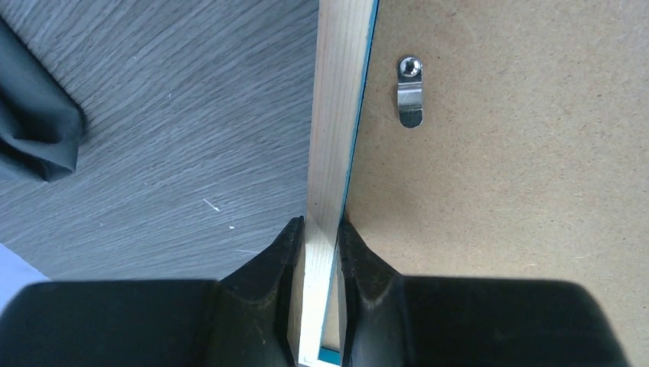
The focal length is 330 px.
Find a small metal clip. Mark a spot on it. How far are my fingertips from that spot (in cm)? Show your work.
Where the fingertips would meet: pixel (318, 225), depth ~ 14.9 cm
Small metal clip: pixel (409, 66), depth ~ 11.0 cm
Ahead = object depth - fingertip depth = 11.0 - 14.9 = -3.9 cm
Right of the fingertips ~ 3.1 cm
Down from the fingertips ~ -5.7 cm
Distance = sqrt(ahead**2 + right**2 + down**2) = sqrt((-3.9)**2 + 3.1**2 + (-5.7)**2) = 7.6 cm
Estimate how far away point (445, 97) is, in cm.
11.4
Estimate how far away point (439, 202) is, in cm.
13.9
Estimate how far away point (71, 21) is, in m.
0.13
